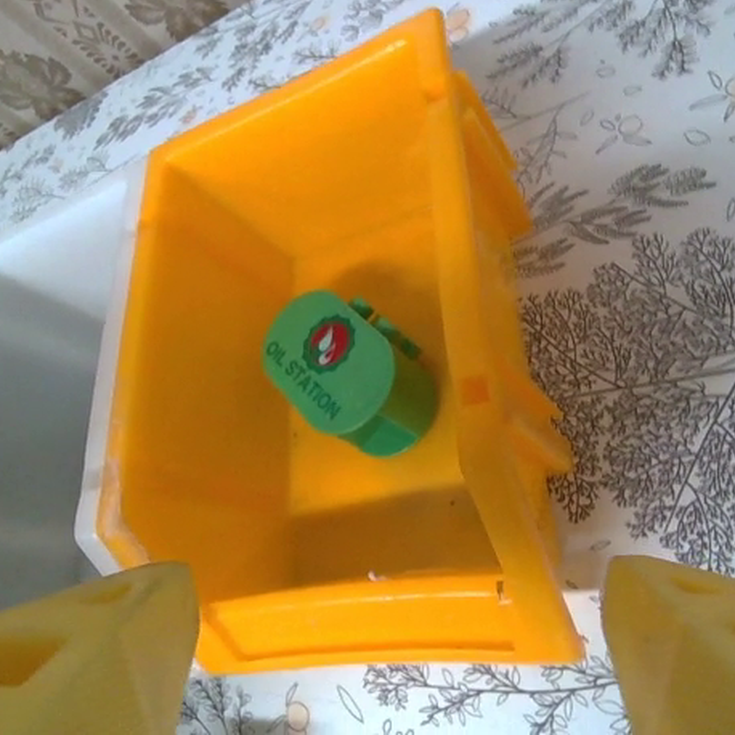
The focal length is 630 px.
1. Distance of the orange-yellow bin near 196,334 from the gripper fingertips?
15.2cm
